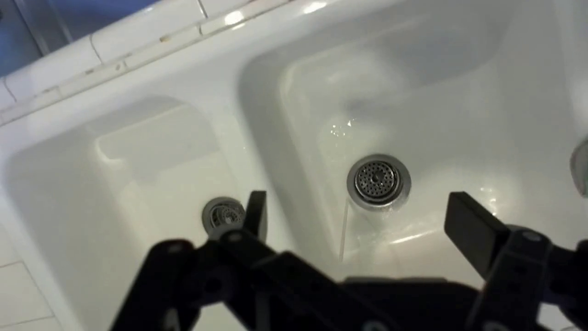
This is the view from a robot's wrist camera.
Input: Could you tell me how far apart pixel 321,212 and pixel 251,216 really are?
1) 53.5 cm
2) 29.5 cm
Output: 1)
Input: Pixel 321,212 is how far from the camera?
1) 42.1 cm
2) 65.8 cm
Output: 2)
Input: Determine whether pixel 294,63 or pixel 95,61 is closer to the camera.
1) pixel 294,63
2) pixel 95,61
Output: 2)
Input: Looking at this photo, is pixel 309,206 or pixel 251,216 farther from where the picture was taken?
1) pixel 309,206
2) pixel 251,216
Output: 1)
